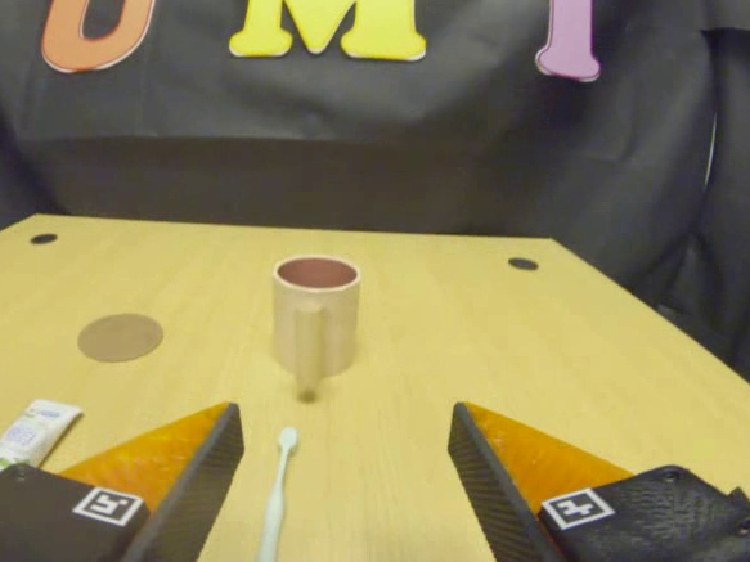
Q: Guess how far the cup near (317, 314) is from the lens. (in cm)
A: about 29.4 cm
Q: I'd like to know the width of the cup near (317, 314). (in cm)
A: about 6.8 cm
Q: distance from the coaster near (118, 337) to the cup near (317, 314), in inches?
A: about 9.0 in
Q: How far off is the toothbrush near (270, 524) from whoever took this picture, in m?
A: about 0.183 m
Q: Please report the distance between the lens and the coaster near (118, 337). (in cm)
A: about 36.3 cm
